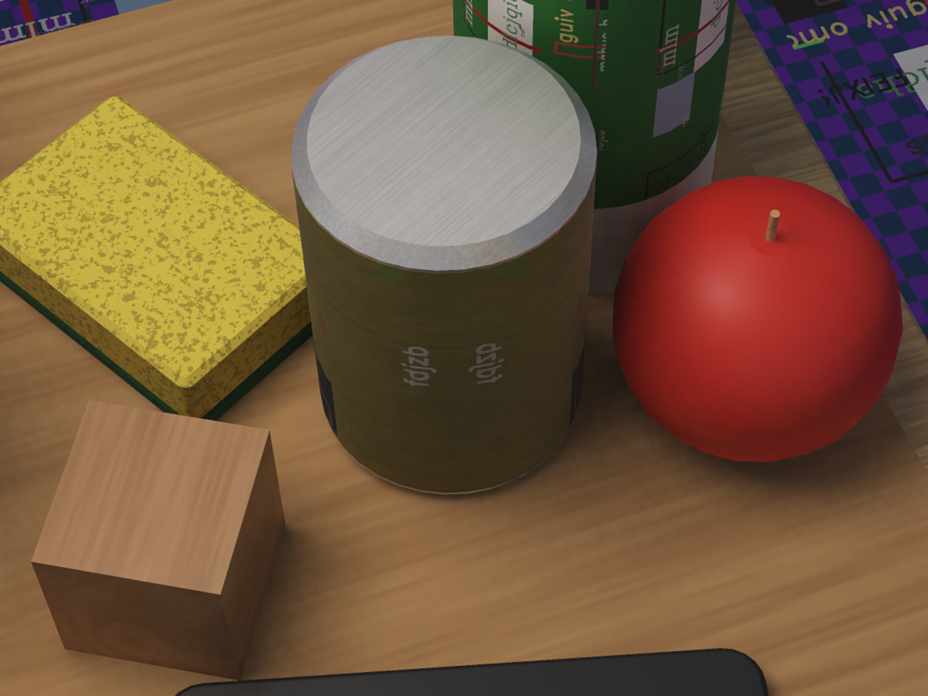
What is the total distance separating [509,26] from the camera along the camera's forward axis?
523 mm

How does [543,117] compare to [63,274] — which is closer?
[543,117]

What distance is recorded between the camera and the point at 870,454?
57.2 centimetres

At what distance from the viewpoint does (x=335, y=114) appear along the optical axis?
499 mm

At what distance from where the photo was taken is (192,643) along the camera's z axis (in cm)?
52.2

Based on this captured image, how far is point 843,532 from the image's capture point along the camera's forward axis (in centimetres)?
55.8

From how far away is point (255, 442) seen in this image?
20.47 inches

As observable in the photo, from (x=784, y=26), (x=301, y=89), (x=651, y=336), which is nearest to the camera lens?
(x=651, y=336)

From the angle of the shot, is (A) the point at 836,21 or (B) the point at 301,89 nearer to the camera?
(B) the point at 301,89

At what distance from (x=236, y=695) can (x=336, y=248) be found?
4.76 inches

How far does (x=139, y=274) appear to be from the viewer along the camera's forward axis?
0.577 m

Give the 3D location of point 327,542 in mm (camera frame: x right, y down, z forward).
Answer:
(-37, 53, 558)

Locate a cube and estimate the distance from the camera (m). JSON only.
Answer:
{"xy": [162, 539], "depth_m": 0.504}

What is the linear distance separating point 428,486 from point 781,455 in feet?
0.312

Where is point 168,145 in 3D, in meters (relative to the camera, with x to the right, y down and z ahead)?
(-0.087, -0.059, 0.603)

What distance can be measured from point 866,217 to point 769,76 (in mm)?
819

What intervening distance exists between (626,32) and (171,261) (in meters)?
0.150

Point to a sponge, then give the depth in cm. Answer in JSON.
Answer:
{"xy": [155, 261], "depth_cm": 57.9}

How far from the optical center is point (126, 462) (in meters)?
0.517
